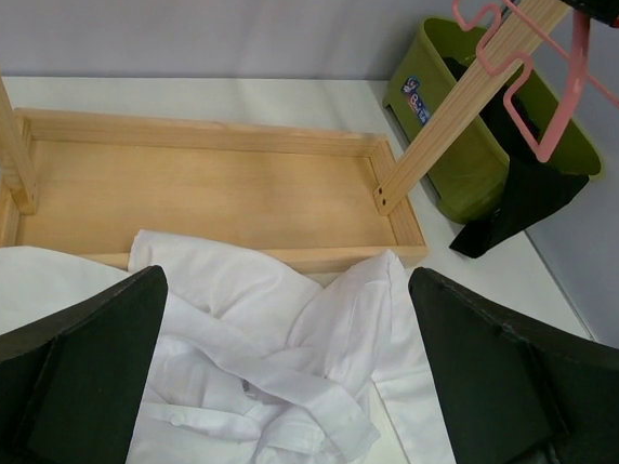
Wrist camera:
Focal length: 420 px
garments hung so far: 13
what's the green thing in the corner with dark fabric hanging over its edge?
it's an open plastic bin.
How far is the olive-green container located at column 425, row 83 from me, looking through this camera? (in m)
0.736 m
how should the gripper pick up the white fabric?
pinch a raised fold gently and lift it slowly so it doesn't snag on the wood.
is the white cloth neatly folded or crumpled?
crumpled and loosely spread
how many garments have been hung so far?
13 garments have been hung so far.
